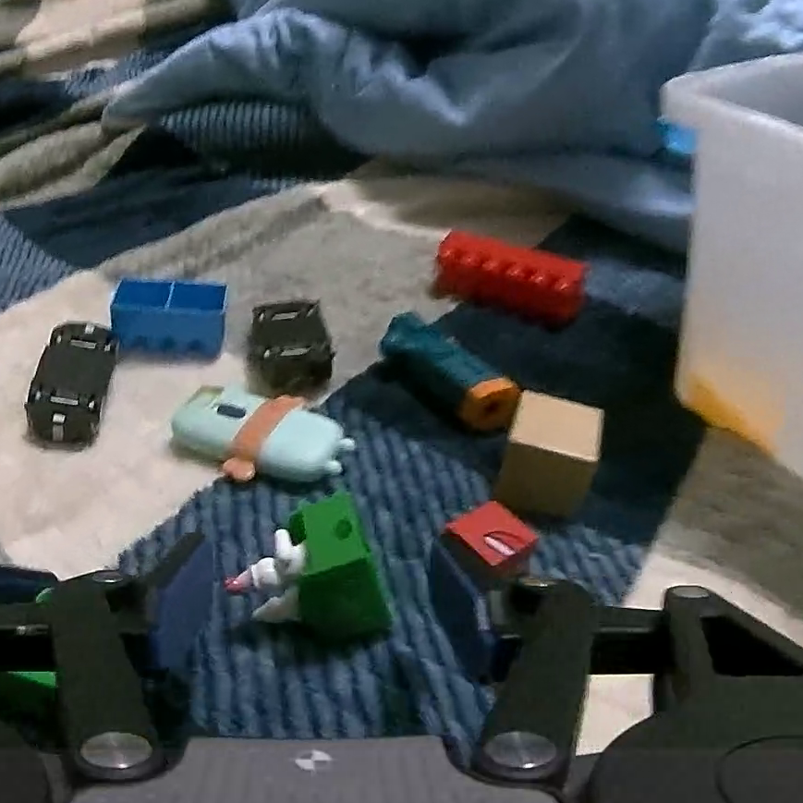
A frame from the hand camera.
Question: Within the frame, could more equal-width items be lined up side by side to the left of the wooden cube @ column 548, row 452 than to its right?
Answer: yes

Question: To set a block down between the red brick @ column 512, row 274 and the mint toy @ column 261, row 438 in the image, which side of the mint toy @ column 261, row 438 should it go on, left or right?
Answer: right

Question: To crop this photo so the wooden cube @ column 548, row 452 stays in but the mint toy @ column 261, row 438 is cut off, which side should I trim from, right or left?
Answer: left

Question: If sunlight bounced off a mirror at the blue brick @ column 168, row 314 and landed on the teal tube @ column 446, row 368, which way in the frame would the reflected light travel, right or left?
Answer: right

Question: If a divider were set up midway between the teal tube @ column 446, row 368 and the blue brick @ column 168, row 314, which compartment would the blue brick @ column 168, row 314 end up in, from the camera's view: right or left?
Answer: left

